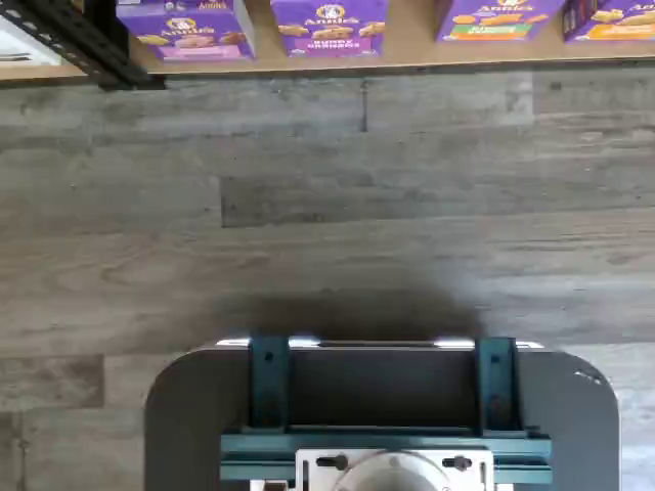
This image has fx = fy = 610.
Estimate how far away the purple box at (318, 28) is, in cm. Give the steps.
True size: about 13.7 cm
Edges: (278, 28), (384, 28)
Size in pixels = 384 - 278 = 106 px
Depth = focal length * true size / size in pixels = 610 * 13.7 / 106 = 78.8 cm
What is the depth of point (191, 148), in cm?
99.5
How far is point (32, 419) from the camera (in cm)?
99.6
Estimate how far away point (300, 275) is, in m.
0.99
